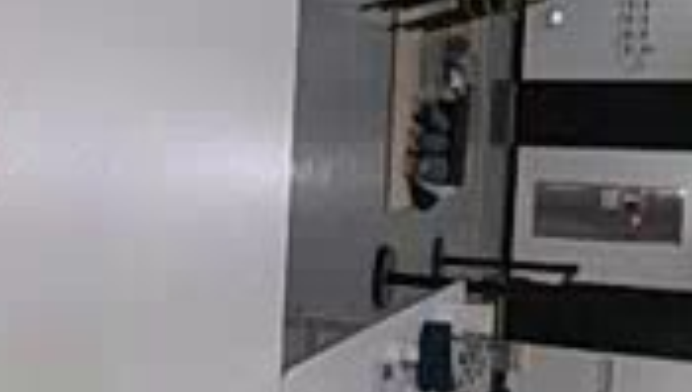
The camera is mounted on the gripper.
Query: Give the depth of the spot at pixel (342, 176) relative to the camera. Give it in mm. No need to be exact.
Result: around 3841 mm
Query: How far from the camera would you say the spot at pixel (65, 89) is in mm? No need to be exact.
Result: around 271 mm
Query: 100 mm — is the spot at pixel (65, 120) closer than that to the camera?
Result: no
